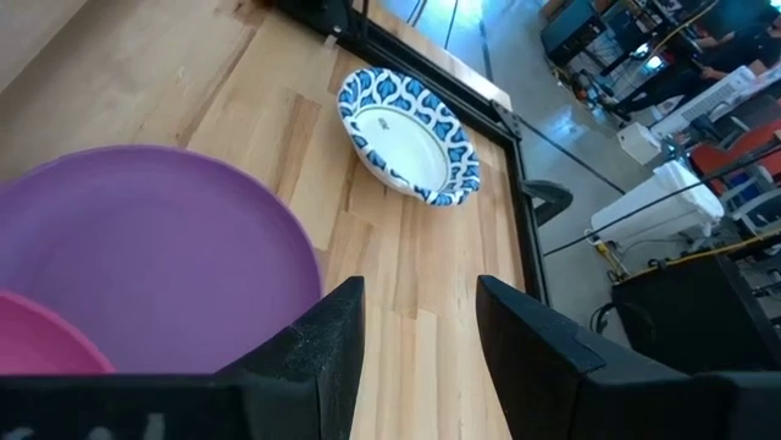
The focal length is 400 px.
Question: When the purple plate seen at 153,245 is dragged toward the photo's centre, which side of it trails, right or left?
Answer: left

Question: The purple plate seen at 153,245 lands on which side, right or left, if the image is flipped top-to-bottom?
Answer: left

